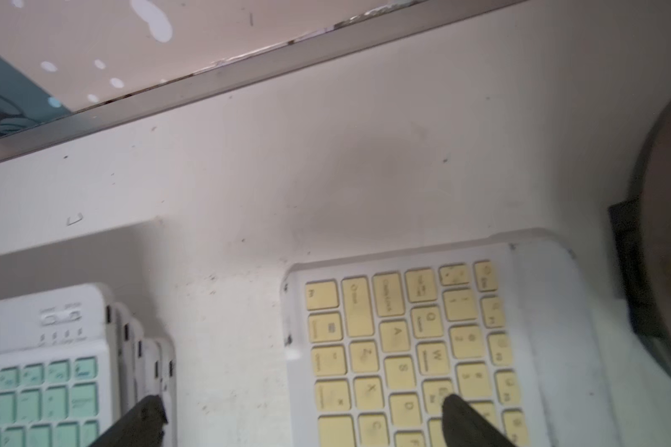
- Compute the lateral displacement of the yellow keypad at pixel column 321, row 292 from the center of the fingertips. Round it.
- 1 centimetre to the right
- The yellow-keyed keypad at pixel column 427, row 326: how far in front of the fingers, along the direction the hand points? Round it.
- 5 centimetres
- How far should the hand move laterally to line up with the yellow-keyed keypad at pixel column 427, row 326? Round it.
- 6 centimetres to the right
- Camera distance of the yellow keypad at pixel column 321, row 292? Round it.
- 16 centimetres
